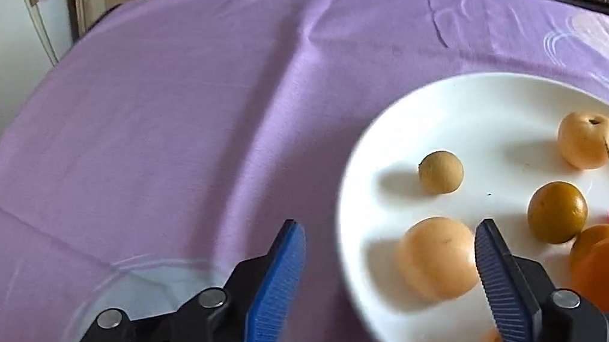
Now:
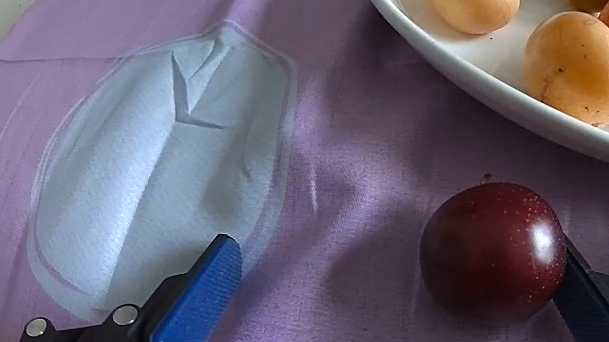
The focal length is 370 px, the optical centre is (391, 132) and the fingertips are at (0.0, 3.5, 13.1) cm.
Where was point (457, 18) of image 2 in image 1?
[422, 286]
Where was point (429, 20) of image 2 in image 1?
[395, 291]
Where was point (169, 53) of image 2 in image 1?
[166, 289]
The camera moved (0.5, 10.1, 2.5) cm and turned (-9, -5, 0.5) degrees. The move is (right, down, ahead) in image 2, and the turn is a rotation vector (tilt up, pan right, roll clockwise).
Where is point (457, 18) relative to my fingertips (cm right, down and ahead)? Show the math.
Match in image 1: (422, 286)
Lens distortion: too large to triangulate
Depth by eye: about 15.7 cm
Right of the camera: about 3.0 cm
Down from the camera: about -5.1 cm
Offset = (right, down, depth) - fingertips = (3.0, -5.1, 15.7) - (0.0, 3.5, 13.1) = (3.0, -8.6, 2.6) cm
Would closing now pinch that exact spot? no
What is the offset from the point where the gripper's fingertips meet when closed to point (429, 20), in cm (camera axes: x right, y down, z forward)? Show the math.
Match in image 1: (395, 291)
Lens distortion: small
Without the rotation = (395, 291) rotated by (9, 5, -0.5) degrees = (427, 226)
Shift in y = 226 - 20 = 206 px
Pixels from centre = 226 - 132 = 94 px
Depth = (focal length * move down - pixels from centre * move ahead) / shift = (370 * 10.1 - 94 * 2.5) / 206 = (3737 - 235) / 206 = 3502 / 206 = 17.0 cm
Right of the camera: about 1.8 cm
Down from the camera: about -5.3 cm
Offset = (right, down, depth) - fingertips = (1.8, -5.3, 17.0) - (0.0, 3.5, 13.1) = (1.8, -8.8, 3.9) cm
Would closing now pinch that exact spot? no
